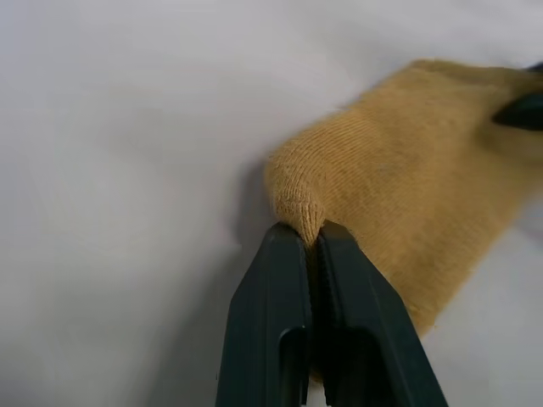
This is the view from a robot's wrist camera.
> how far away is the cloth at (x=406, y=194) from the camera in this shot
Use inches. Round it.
Measured from the camera, the cloth at (x=406, y=194) is 5 in away.
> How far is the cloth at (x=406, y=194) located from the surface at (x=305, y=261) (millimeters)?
The distance of the cloth at (x=406, y=194) from the surface at (x=305, y=261) is about 62 mm.
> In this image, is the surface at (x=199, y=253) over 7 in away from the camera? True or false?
false
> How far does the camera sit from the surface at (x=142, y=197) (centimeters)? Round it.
The camera is separated from the surface at (x=142, y=197) by 10 cm.
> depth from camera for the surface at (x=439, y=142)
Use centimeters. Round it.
The surface at (x=439, y=142) sits 14 cm from the camera.
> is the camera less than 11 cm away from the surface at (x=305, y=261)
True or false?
true
